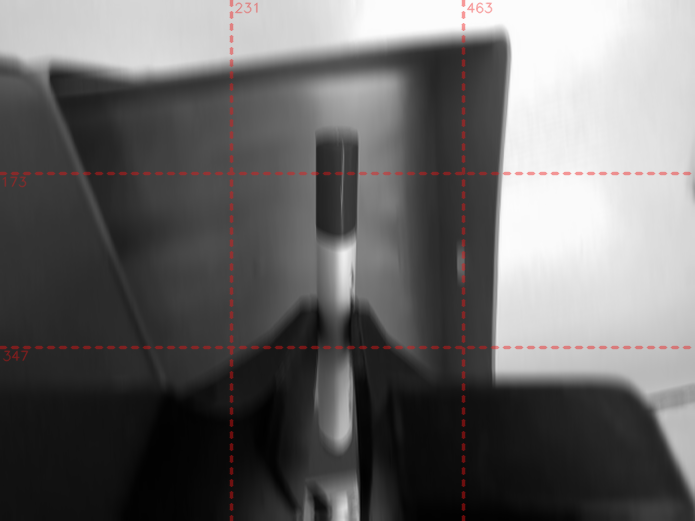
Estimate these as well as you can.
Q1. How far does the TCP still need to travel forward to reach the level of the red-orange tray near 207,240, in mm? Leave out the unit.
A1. 61

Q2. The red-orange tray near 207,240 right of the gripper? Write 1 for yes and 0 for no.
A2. 0

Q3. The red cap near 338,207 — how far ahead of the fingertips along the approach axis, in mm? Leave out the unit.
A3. 6

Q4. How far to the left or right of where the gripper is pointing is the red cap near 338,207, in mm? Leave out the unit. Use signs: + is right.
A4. 3

